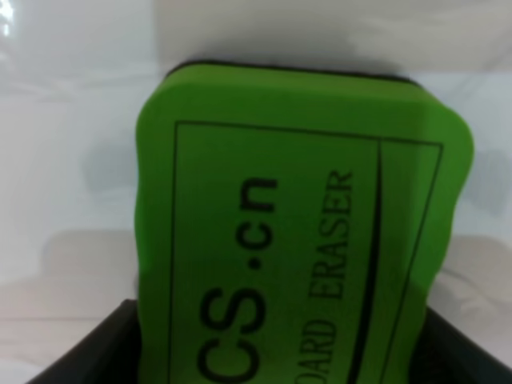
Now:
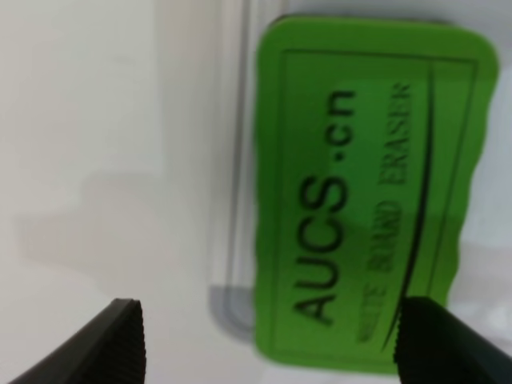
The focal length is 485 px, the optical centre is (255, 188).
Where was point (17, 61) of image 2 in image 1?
out of view
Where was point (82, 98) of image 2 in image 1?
out of view
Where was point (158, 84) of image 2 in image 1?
out of view
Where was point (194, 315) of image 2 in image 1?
out of view
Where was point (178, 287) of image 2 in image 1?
out of view
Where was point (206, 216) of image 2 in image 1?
out of view
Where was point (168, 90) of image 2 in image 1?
out of view
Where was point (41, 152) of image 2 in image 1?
out of view
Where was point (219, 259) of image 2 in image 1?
out of view
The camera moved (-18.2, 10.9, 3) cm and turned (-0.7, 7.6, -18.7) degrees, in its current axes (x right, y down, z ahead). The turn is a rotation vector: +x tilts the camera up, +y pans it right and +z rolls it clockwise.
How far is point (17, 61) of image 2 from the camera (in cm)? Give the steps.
Same point in image 1: out of view, so can't triangulate
Depth: about 16.4 cm
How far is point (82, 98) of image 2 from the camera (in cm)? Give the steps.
Same point in image 1: out of view, so can't triangulate
Depth: about 16.7 cm
